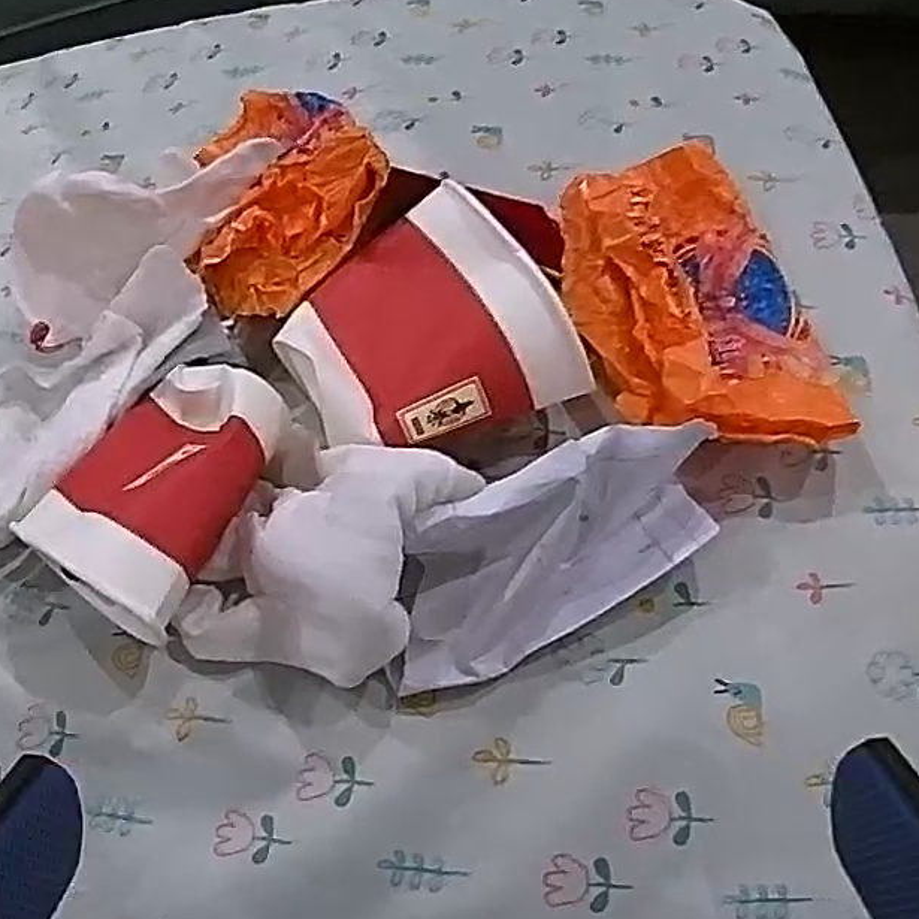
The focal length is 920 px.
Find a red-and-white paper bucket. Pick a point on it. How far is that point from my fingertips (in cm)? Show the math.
Where the fingertips would meet: pixel (446, 723), depth ≈ 13.1 cm
Red-and-white paper bucket: pixel (441, 332), depth ≈ 29.1 cm
Forward = object depth − fingertip depth = 29.1 − 13.1 = 16.0 cm
Right of the fingertips ≈ -0.2 cm
Down from the fingertips ≈ -8.3 cm
Total distance = √(forward² + right² + down²) = √(16.0² + (-0.2)² + (-8.3)²) = 18.0 cm
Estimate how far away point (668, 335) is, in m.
0.31
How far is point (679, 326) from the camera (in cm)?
30.8
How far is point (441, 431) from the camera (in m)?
0.29
